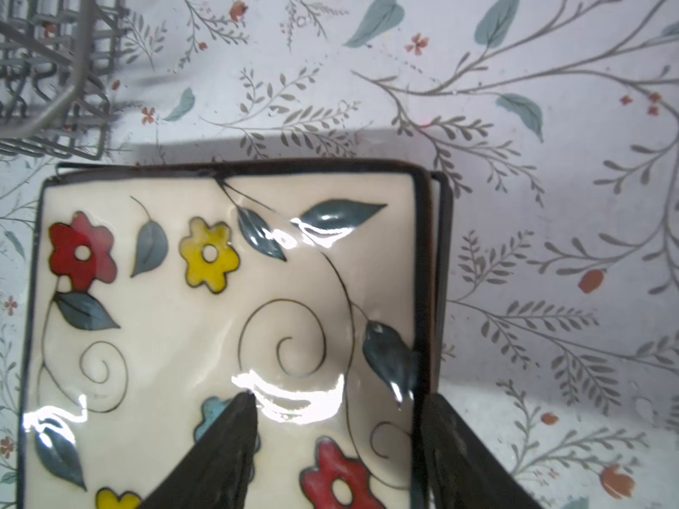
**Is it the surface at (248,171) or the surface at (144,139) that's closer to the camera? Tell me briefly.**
Closer: the surface at (248,171)

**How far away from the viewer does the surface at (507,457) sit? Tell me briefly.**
0.134 m from the camera.

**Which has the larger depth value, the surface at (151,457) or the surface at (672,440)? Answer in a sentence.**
The more distant is the surface at (151,457).

